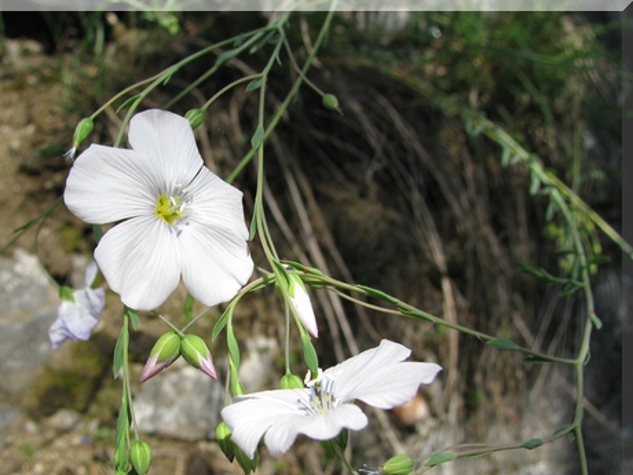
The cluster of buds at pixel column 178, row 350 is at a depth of 0.180 metres.
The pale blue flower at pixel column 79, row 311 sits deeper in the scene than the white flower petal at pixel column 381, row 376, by 0.040 metres.
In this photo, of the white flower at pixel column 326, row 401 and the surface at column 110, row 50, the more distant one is the surface at column 110, row 50.
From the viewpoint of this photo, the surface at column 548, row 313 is 0.314 metres away.
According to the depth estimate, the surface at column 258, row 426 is 0.165 metres from the camera.
